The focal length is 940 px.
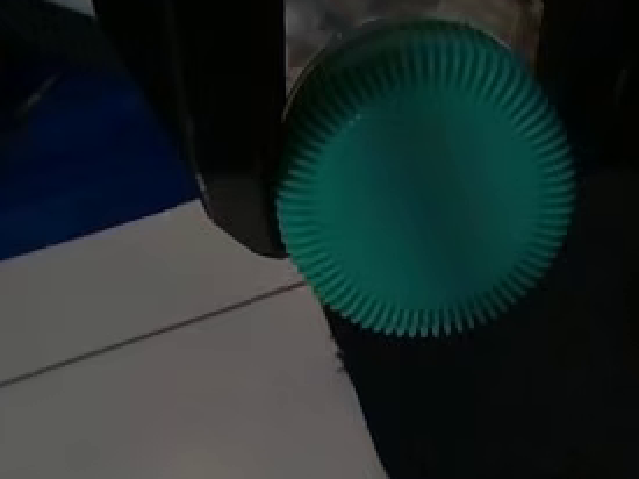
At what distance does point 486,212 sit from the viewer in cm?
8.7

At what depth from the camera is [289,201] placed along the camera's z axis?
8.6cm

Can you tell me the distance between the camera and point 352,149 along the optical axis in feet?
0.275

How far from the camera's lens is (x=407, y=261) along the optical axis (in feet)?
0.292

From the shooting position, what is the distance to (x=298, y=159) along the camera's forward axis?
3.32 inches

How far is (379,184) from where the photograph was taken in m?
0.085

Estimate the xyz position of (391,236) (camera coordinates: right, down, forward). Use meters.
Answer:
(0.007, 0.000, 0.088)

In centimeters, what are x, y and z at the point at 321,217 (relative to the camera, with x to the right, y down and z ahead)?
(0.0, -0.2, 8.7)

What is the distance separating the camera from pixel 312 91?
0.085m

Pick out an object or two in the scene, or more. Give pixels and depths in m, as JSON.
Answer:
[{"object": "green-capped jar", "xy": [424, 177], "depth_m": 0.085}]

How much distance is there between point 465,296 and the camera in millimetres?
91

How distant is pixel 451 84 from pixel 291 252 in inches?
0.83

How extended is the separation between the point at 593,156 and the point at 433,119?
0.65 inches
